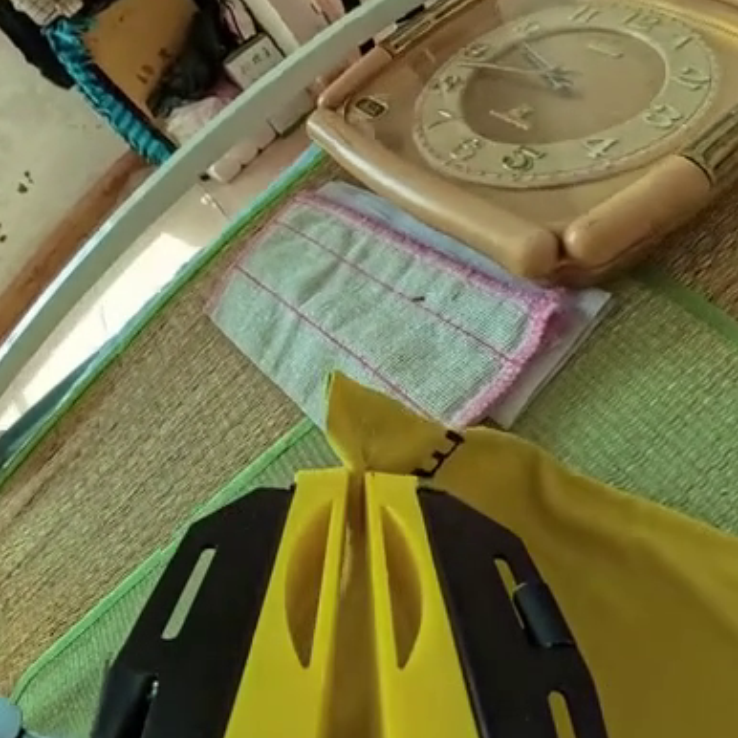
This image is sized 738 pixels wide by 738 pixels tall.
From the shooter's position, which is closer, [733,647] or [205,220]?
[733,647]

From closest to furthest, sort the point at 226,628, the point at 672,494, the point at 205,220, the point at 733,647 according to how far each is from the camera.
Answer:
the point at 226,628 → the point at 733,647 → the point at 672,494 → the point at 205,220

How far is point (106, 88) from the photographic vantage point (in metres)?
1.947

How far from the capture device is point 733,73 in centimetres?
33.9

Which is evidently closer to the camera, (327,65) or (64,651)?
(64,651)

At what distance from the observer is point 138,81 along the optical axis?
1.938 m

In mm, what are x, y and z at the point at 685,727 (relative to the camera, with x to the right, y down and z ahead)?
(152, 157, 186)

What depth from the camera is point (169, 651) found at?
2.68 inches

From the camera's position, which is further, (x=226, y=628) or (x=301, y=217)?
(x=301, y=217)

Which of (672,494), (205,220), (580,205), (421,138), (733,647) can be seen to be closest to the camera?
(733,647)

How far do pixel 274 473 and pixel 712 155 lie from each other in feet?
1.169

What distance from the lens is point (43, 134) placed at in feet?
7.930

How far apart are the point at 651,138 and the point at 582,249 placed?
140 mm

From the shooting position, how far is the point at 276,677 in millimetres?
65

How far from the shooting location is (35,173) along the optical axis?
250.8cm

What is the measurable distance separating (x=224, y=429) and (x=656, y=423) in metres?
0.324

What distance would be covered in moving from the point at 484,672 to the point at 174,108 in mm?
2286

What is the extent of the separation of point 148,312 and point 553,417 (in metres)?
0.445

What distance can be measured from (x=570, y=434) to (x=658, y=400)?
56 millimetres

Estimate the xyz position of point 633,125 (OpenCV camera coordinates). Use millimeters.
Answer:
(192, -187, 358)

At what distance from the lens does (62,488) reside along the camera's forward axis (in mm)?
511

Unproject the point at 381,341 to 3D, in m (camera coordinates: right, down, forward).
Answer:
(0.009, -0.020, 0.389)

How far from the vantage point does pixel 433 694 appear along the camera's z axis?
2.53 inches
